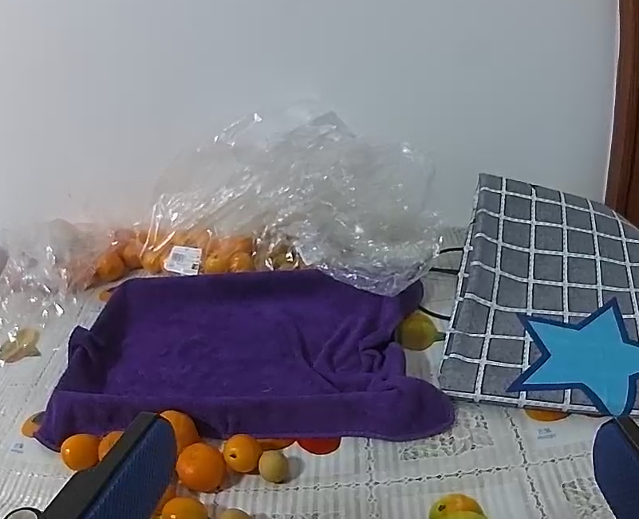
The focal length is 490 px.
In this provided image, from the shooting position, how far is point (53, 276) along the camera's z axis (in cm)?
59.4

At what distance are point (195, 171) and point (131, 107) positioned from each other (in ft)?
0.501

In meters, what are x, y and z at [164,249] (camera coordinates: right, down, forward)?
(-0.220, -0.014, 0.674)

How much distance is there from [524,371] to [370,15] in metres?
0.492

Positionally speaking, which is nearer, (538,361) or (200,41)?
(538,361)

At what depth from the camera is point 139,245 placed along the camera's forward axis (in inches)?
27.51

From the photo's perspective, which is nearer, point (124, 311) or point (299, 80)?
point (124, 311)

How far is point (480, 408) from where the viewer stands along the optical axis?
0.404 meters

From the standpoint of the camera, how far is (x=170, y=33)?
0.626m

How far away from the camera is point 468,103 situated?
655 mm

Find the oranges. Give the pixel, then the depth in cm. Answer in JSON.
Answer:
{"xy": [200, 464], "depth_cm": 35.2}

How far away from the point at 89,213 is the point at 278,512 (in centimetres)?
61.3

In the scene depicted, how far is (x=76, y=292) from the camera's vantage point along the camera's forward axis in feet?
2.011

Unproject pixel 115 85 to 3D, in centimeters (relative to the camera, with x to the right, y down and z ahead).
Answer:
(-31.3, -25.9, 66.3)

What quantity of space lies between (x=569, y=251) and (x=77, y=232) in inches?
25.59

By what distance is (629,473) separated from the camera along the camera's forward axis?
76 mm

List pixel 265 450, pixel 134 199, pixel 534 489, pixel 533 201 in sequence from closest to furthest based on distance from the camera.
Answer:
pixel 534 489 < pixel 265 450 < pixel 533 201 < pixel 134 199

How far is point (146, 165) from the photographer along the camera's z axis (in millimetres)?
721
